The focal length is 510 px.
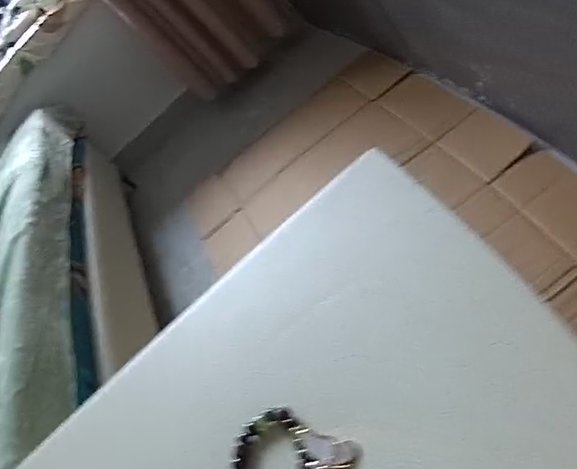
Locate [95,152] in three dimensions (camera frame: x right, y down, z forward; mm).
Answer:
(-620, -296, 1603)

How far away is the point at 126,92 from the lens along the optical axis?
5.608 ft

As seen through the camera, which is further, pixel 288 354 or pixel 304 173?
pixel 304 173

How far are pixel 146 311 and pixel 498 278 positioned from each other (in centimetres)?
88.1

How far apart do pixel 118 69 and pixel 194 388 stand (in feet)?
5.194

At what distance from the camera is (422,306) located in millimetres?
263

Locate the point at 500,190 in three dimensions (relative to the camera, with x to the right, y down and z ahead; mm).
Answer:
(371, -96, 861)

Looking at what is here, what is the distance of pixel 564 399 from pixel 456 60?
0.921 metres

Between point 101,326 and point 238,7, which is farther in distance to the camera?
point 238,7

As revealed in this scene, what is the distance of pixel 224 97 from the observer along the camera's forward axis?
1.765m

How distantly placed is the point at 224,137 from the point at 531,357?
144.2 centimetres

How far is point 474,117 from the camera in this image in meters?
1.006

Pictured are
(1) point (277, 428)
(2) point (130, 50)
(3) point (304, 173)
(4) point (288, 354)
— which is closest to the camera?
(1) point (277, 428)

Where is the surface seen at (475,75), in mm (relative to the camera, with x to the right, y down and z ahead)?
(364, -335, 947)

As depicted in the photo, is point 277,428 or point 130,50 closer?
point 277,428

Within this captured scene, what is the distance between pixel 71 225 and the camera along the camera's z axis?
1.056 meters

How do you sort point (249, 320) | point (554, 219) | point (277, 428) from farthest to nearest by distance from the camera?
point (554, 219), point (249, 320), point (277, 428)

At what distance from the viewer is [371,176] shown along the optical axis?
348 millimetres

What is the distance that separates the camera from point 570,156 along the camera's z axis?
80.7 cm

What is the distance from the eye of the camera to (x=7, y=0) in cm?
171.8

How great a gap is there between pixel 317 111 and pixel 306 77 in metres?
0.211

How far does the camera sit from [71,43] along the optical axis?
1.543 metres

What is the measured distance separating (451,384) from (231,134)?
1413mm
